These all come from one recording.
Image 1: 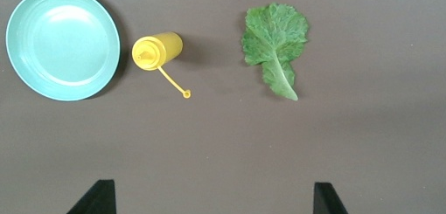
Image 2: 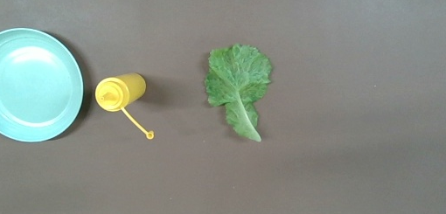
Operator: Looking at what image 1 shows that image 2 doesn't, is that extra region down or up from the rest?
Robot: Down.
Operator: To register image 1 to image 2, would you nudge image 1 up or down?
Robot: Down.
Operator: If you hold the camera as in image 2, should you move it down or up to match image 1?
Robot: Down.
